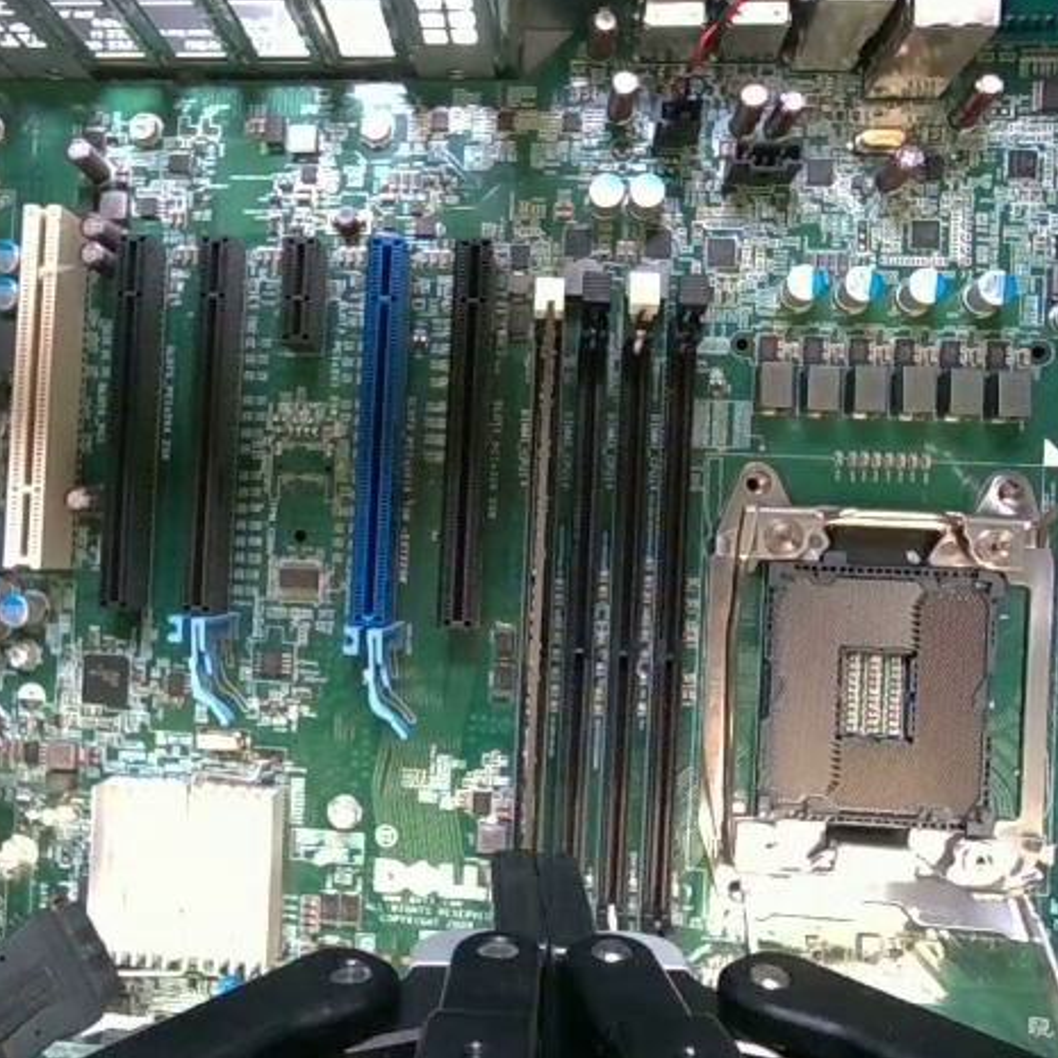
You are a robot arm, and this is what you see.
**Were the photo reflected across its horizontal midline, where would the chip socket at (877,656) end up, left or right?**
right

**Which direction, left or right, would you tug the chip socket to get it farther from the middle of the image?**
right

